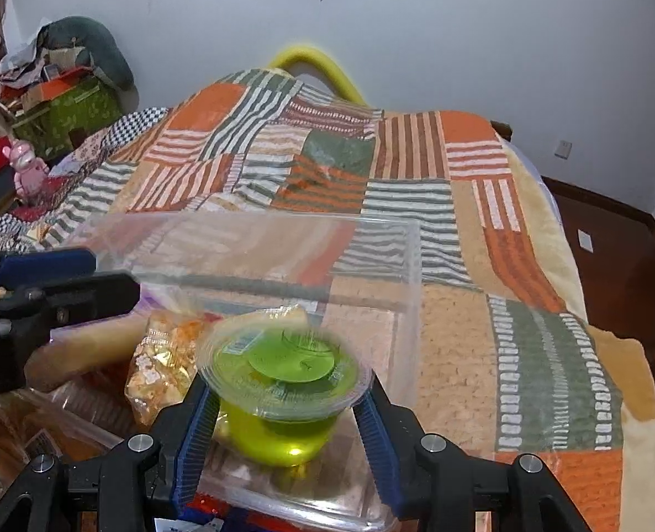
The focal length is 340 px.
Less than 140 mm from the camera: is that where the spot at pixel (201, 236) is? No
So how far away from us is the spot at pixel (236, 144) in this picture? 522 mm
Which is nearest the camera out of the spot at pixel (134, 37) and the spot at pixel (570, 212)? The spot at pixel (134, 37)
Estimate depth: the spot at pixel (286, 277). 263 mm
how about the spot at pixel (434, 462), is it farther than 100 mm from the camera No
i need the depth for the spot at pixel (396, 467) 69 mm
Based on this photo, what's the distance between the spot at pixel (396, 467) and the spot at pixel (434, 462)? 9 mm
